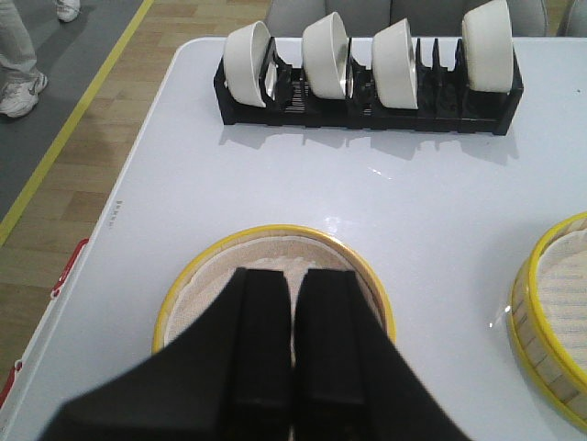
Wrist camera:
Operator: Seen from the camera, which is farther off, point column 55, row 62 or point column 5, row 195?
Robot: Point column 55, row 62
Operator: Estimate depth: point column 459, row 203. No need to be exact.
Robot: 0.6 m
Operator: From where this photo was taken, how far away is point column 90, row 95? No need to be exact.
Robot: 2.0 m
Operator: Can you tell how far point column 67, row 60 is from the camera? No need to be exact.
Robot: 2.2 m
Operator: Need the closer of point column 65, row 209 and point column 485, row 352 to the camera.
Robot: Point column 485, row 352
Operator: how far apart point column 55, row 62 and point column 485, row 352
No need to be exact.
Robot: 2.4 m
